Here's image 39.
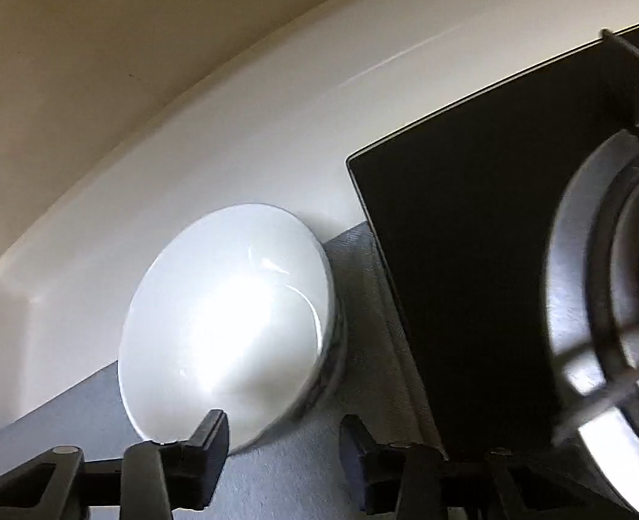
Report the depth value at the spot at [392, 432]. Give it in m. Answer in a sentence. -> The spot at [392, 432] appears at a camera distance of 0.179 meters.
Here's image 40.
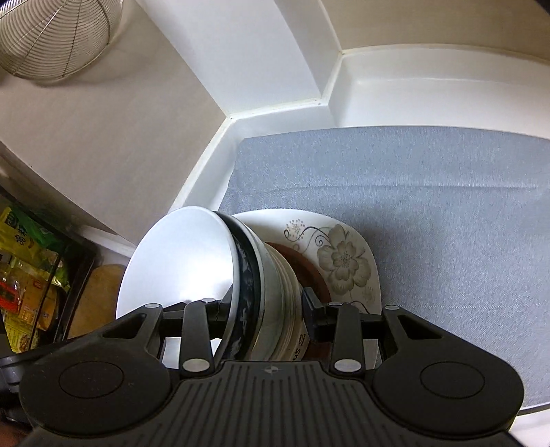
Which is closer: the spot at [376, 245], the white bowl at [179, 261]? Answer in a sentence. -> In the depth comparison of the spot at [376, 245] and the white bowl at [179, 261], the closer one is the white bowl at [179, 261].
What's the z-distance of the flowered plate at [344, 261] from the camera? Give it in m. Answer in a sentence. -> Measured from the camera, the flowered plate at [344, 261] is 0.191 meters away.
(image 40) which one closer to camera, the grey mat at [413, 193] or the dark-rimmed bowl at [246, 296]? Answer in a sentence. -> Depth-wise, of the grey mat at [413, 193] and the dark-rimmed bowl at [246, 296], the nearer is the dark-rimmed bowl.
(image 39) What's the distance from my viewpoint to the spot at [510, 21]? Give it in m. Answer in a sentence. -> From where the picture was taken, the spot at [510, 21] is about 0.265 meters away.
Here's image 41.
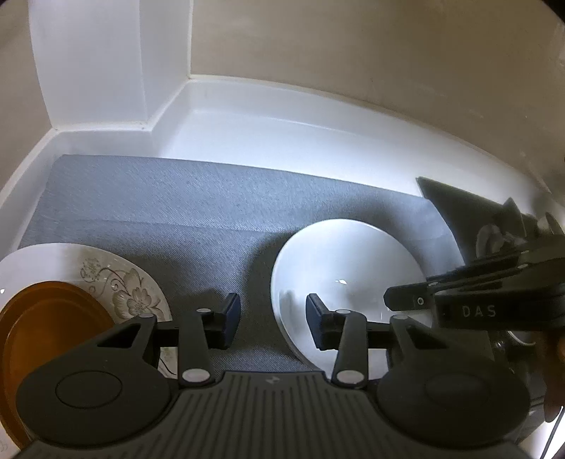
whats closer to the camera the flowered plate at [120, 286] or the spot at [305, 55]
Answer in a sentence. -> Weighing the flowered plate at [120, 286] against the spot at [305, 55] for camera distance, the nearer is the flowered plate at [120, 286].
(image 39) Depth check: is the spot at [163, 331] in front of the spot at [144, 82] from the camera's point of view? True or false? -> true
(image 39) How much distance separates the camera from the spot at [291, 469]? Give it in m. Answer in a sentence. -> The depth of the spot at [291, 469] is 0.195 meters.
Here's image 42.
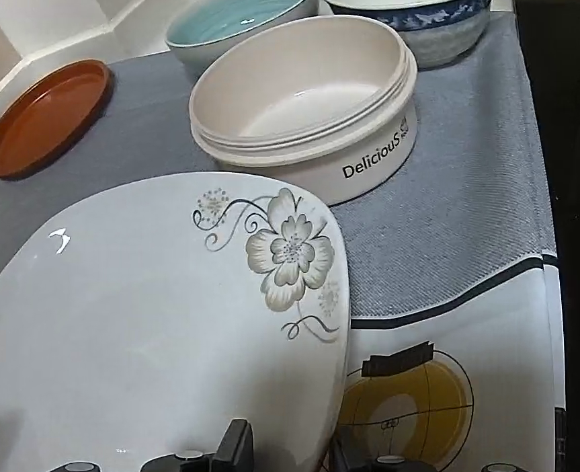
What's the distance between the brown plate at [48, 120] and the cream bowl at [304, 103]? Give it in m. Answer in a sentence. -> Taking depth into account, the brown plate at [48, 120] and the cream bowl at [304, 103] are 0.272 meters apart.
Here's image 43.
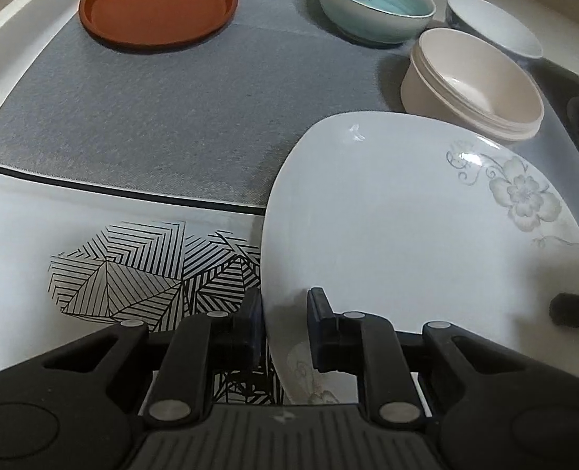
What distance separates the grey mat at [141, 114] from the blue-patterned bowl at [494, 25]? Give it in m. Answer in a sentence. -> Taking depth into account, the grey mat at [141, 114] and the blue-patterned bowl at [494, 25] are 0.377 meters apart.
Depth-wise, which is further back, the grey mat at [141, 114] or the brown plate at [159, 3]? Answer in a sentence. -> Of the grey mat at [141, 114] and the brown plate at [159, 3], the more distant from the viewpoint is the brown plate.
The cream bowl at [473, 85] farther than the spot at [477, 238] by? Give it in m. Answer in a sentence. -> From the camera, the cream bowl at [473, 85] is more distant than the spot at [477, 238] by 0.089 meters.
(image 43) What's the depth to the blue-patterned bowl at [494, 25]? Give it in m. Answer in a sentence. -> The camera is separated from the blue-patterned bowl at [494, 25] by 0.349 meters.
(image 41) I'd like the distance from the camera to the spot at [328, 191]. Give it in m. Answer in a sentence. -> The depth of the spot at [328, 191] is 0.285 meters.
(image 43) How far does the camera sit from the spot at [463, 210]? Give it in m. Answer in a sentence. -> The picture puts the spot at [463, 210] at a depth of 0.240 meters.
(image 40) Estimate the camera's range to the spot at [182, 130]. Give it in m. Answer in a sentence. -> Along the camera's viewing axis, the spot at [182, 130] is 0.291 meters out.
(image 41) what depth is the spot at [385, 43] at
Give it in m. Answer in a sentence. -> The depth at the spot at [385, 43] is 0.267 meters.
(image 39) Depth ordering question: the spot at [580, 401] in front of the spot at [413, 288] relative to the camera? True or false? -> true
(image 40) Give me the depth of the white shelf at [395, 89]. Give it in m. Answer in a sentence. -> In camera coordinates, the white shelf at [395, 89] has a depth of 0.308 meters.
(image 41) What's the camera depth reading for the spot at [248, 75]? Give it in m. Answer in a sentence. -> Measured from the camera, the spot at [248, 75] is 0.326 meters away.
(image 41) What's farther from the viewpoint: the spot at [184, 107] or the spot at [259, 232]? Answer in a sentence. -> Out of the spot at [184, 107] and the spot at [259, 232], the one further from the camera is the spot at [184, 107].
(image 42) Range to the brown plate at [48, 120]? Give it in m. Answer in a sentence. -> From where the picture was taken, the brown plate at [48, 120] is about 0.438 meters away.
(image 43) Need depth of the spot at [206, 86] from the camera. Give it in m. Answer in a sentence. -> Along the camera's viewing axis, the spot at [206, 86] is 0.269 meters out.
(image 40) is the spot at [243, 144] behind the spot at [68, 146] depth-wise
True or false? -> true
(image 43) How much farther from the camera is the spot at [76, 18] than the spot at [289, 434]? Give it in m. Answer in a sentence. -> Behind the spot at [289, 434], at a greater camera distance, sits the spot at [76, 18], by 0.217 meters.
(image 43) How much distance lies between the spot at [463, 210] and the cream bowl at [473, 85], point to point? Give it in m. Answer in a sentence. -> distance from the spot at [463, 210] to the cream bowl at [473, 85] is roughly 0.160 meters
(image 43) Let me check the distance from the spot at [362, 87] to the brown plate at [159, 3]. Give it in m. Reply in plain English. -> Straight-line distance, the spot at [362, 87] to the brown plate at [159, 3]: 0.203 meters.
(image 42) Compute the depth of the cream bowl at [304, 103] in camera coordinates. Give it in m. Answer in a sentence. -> Relative to the camera, the cream bowl at [304, 103] sits at a depth of 0.310 meters.
